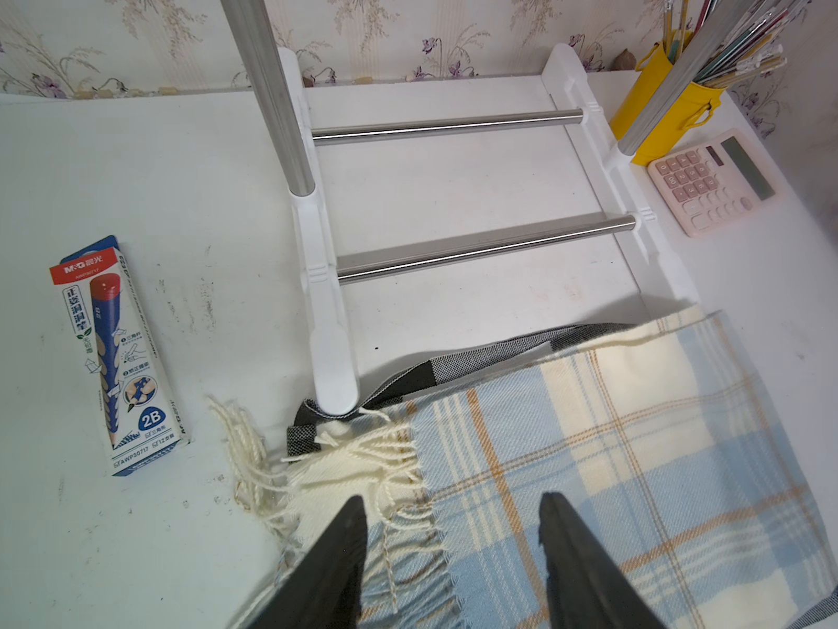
Horizontally, the pencil box at pixel x=114, y=359 is offset from the gripper to the left.
The remaining forward travel before the fingers are even with the scarf at pixel x=614, y=463 is 0.165 metres.
Measured left/right from the fingertips, the scarf at pixel x=614, y=463 sits 0.142 metres to the right.
